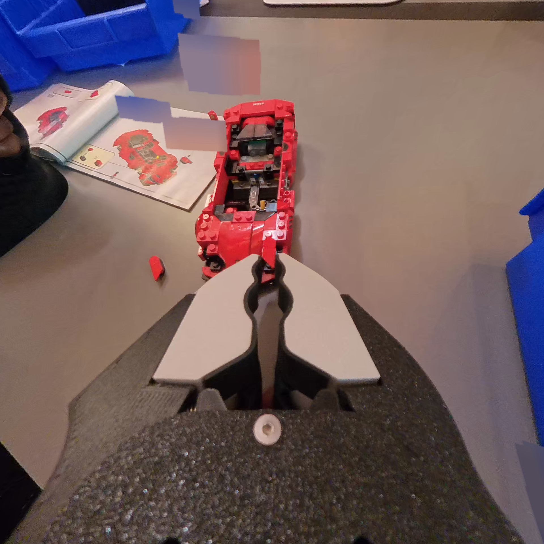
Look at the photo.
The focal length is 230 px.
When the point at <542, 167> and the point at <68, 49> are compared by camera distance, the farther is the point at <68, 49>.
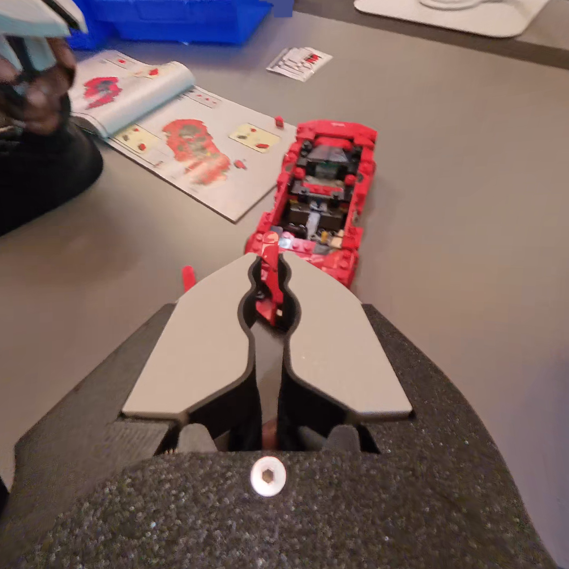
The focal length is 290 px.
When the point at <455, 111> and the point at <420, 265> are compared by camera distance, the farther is the point at <455, 111>.
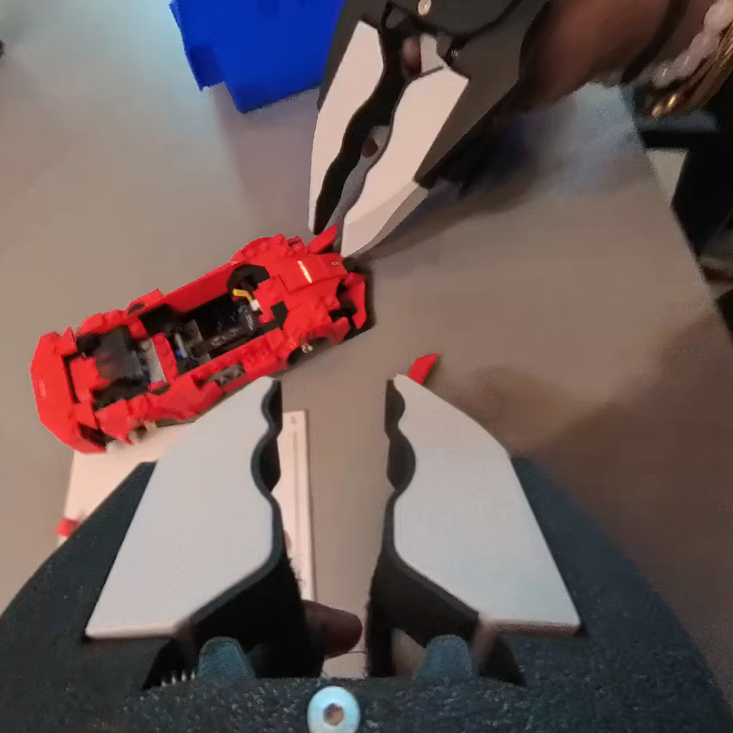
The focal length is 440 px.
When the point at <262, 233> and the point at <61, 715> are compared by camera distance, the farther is the point at <262, 233>.
